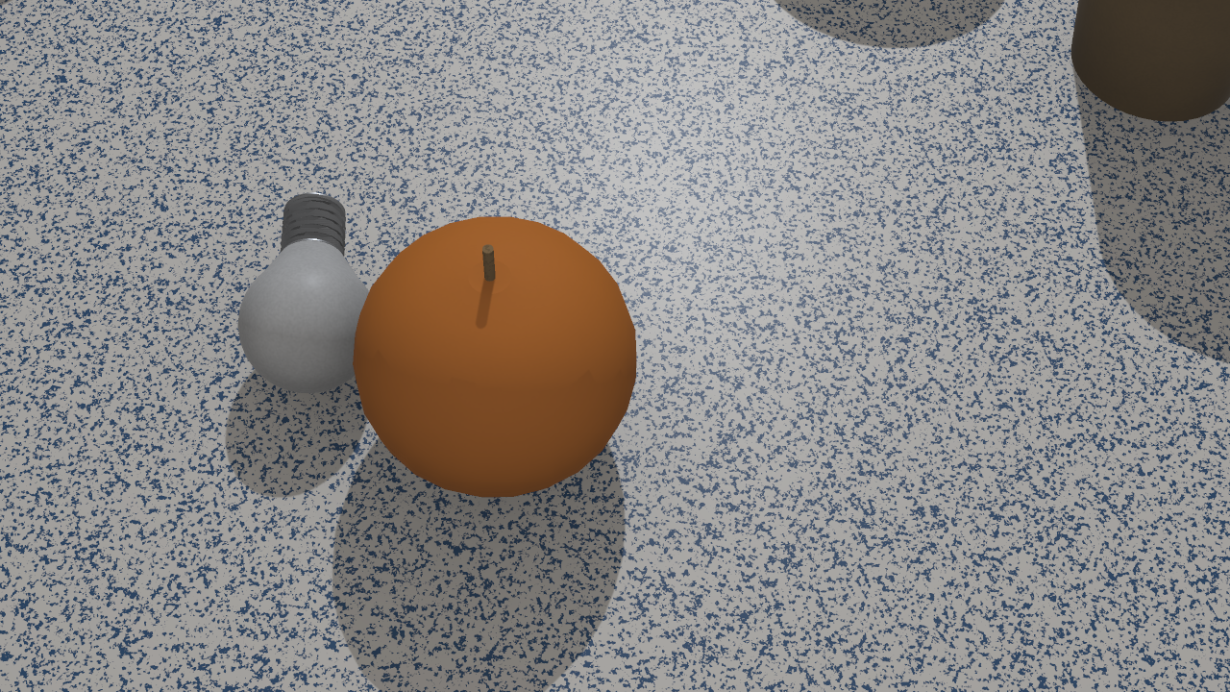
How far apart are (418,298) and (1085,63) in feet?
0.765

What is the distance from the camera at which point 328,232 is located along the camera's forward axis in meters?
0.430

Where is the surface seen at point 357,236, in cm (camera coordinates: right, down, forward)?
(-7.2, -3.1, 45.9)

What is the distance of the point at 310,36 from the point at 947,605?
259 mm

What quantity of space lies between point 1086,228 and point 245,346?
23.5cm

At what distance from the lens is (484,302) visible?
1.207ft

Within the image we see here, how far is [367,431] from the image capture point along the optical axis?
0.421 meters

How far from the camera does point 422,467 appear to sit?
0.382 m

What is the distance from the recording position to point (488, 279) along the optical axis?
37.0cm

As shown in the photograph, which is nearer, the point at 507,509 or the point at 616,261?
the point at 507,509

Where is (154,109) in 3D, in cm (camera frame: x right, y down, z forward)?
(-13.7, -7.0, 48.6)

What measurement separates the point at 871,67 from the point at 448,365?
199mm

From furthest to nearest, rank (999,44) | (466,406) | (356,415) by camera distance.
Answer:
1. (999,44)
2. (356,415)
3. (466,406)

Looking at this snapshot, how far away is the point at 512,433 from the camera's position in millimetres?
368

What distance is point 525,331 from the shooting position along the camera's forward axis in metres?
0.366

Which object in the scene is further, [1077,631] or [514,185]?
[514,185]

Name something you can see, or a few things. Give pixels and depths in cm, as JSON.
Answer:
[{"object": "bulb", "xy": [305, 302], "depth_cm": 40.3}]

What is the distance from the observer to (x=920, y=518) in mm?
409
